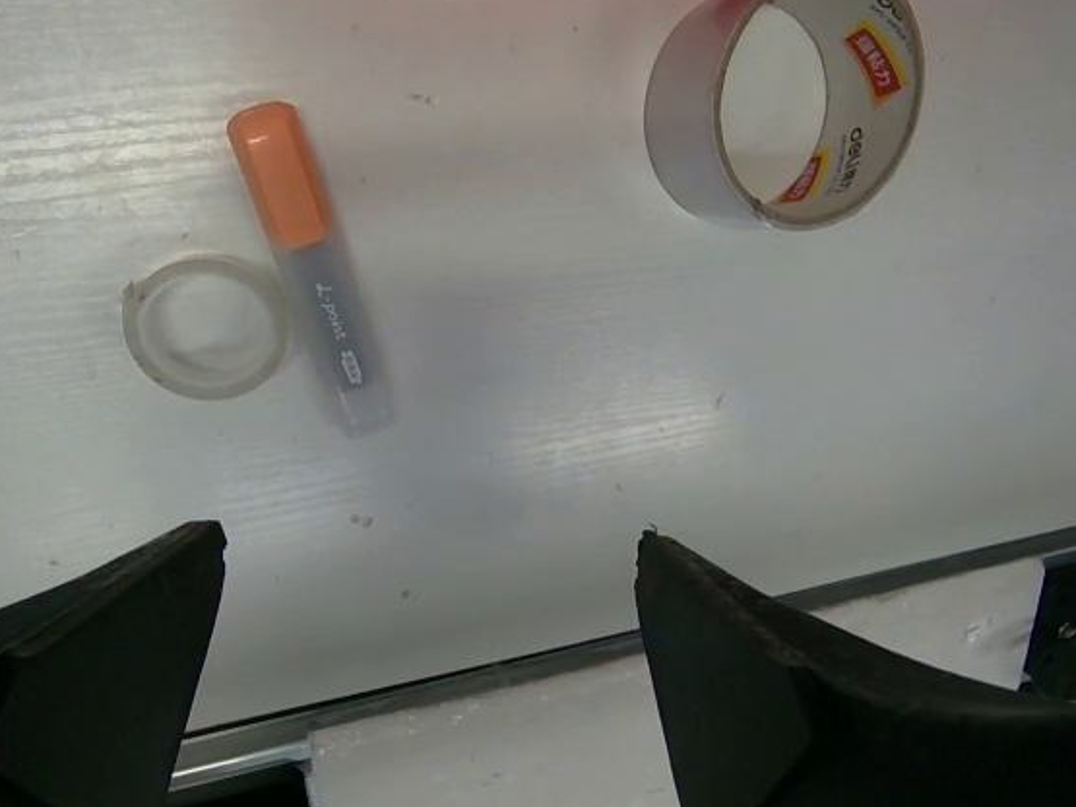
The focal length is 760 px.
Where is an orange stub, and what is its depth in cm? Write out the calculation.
Pixel: (272, 150)
Endpoints: (256, 108), (309, 245)
Apparent span = √((309 − 256)² + (245 − 108)²) = 147 px
Actual span ≈ 4.5 cm
Distance from the camera = focal length × actual span / apparent span = 760 × 4.5 / 147 = 23.3 cm
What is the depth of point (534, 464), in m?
0.324
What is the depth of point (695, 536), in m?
0.358
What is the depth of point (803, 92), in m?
0.298
